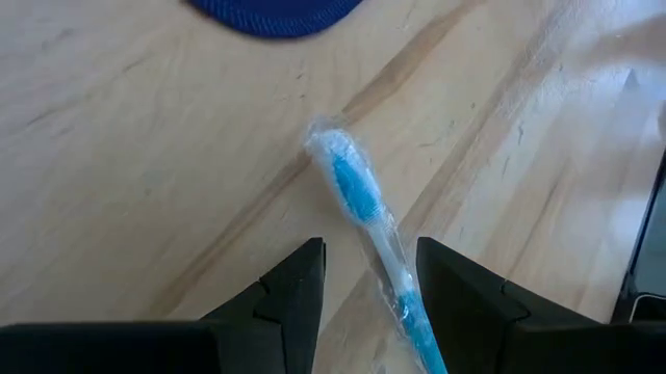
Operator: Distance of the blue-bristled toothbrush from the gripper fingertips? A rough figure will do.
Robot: roughly 0.03 m
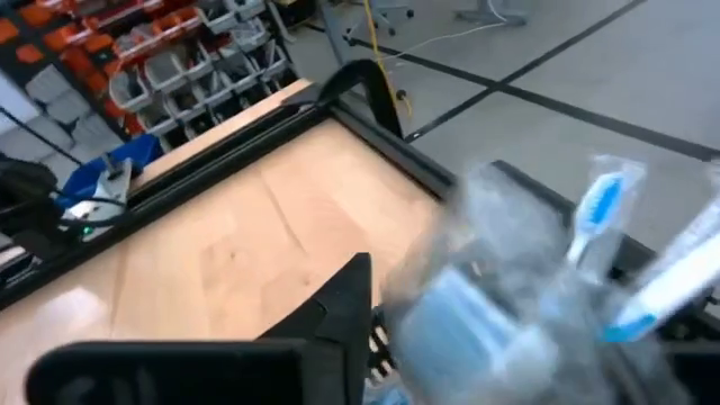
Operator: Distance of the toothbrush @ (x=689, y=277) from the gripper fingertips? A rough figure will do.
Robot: roughly 0.11 m
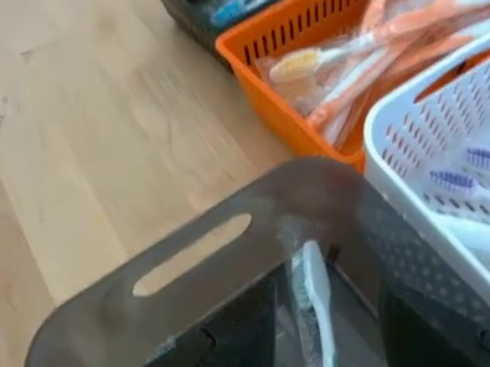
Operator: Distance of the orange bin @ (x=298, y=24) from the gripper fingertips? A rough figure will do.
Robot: roughly 0.20 m
